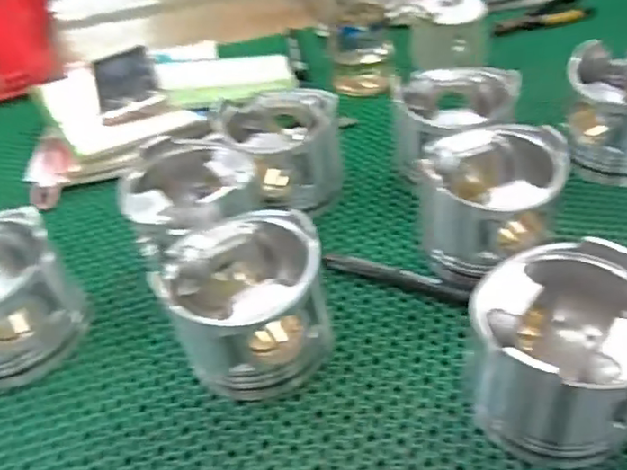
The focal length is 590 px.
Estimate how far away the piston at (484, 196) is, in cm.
49.1
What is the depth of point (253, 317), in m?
0.396
